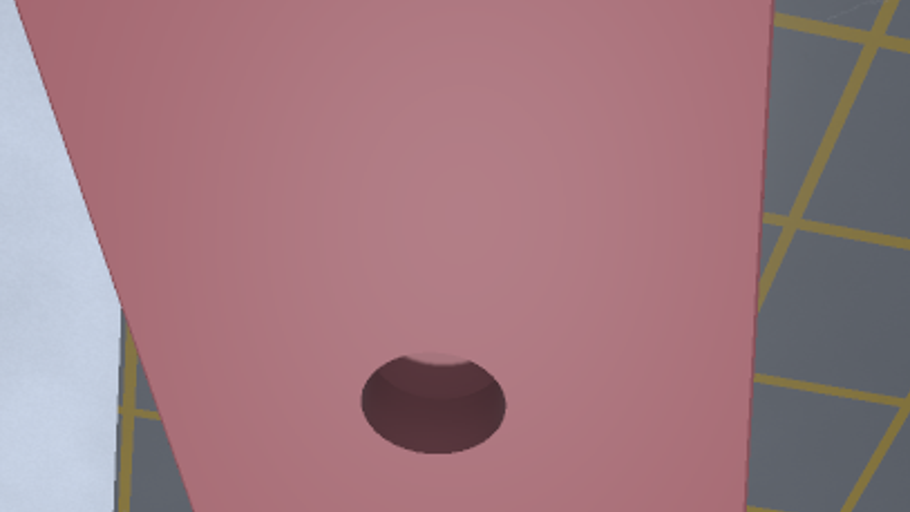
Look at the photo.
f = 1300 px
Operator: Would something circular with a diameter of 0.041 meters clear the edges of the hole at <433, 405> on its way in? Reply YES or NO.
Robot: NO
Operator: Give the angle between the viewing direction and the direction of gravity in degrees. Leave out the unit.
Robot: 39
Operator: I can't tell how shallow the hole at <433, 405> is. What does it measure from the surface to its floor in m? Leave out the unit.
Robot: 0.010
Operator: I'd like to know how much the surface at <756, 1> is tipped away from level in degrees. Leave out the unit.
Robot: 0
